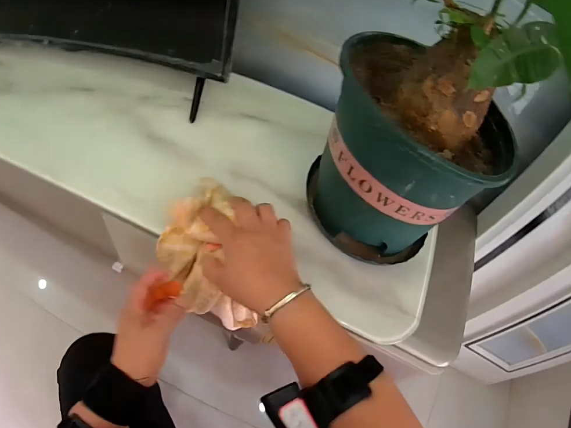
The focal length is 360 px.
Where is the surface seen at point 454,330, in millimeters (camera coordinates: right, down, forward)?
(268, 162, 482)

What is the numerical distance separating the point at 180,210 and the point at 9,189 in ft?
1.732

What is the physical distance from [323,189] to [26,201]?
2.027 ft

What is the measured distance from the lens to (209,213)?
0.390m

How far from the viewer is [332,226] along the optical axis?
1.475 ft

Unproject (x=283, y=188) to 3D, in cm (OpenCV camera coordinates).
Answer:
(-0.2, -3.4, 48.2)

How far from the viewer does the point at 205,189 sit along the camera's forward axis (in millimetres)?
413

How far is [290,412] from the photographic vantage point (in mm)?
262

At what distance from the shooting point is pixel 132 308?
325 mm

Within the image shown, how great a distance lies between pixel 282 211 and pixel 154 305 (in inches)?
7.71

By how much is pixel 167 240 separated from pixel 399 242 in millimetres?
276

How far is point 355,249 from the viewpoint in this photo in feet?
1.471

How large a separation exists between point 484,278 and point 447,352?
0.195 meters

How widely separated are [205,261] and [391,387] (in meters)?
0.229

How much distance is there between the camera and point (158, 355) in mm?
310

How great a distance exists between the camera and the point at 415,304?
1.451 feet

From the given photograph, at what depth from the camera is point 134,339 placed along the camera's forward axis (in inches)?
11.96

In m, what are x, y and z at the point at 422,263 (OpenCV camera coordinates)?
(0.196, 0.061, 0.475)
